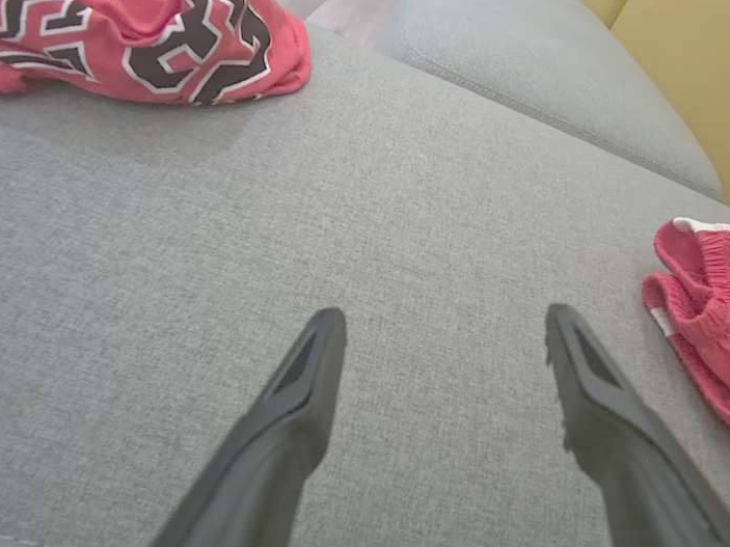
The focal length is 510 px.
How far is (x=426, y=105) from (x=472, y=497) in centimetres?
30.7

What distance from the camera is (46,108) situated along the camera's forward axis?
0.869ft

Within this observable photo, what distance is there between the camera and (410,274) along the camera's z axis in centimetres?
25.1

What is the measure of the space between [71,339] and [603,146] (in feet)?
2.207

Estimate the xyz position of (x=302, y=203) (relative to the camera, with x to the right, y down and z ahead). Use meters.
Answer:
(-0.031, -0.035, 0.265)

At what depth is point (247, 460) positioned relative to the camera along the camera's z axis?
0.240ft

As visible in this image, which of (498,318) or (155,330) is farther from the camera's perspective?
(498,318)

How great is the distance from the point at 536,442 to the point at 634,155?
1.980 feet

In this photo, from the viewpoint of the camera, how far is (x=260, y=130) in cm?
29.8

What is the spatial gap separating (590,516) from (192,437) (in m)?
0.157

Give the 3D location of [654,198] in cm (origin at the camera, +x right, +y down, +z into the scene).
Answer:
(25.4, -6.7, 41.5)

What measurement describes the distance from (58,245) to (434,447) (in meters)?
0.166

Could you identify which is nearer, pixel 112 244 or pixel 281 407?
pixel 281 407

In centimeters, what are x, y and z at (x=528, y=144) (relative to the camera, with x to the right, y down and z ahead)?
(13.5, -10.7, 40.7)

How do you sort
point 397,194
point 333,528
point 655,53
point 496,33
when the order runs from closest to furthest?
1. point 333,528
2. point 397,194
3. point 496,33
4. point 655,53

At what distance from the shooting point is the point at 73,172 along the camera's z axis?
23.9 centimetres

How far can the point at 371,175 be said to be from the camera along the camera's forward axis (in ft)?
0.978

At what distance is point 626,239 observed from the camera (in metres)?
0.337

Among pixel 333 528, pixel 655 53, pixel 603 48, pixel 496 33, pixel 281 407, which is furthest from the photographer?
pixel 655 53

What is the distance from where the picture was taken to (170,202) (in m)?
0.242

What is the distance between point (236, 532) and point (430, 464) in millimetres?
142

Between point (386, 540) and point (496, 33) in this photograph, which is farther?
point (496, 33)

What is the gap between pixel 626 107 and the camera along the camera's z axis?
70.6cm
